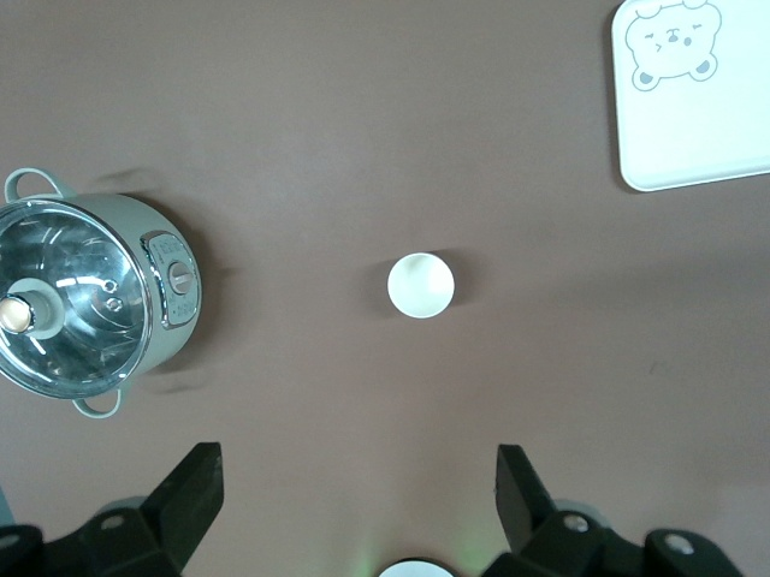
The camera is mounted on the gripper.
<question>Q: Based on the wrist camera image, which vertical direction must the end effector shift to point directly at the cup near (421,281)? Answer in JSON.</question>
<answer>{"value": "up"}</answer>
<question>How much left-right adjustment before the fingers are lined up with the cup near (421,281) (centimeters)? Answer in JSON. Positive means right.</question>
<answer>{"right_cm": 5.0}</answer>
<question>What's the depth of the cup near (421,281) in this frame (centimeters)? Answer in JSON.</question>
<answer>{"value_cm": 57.0}</answer>
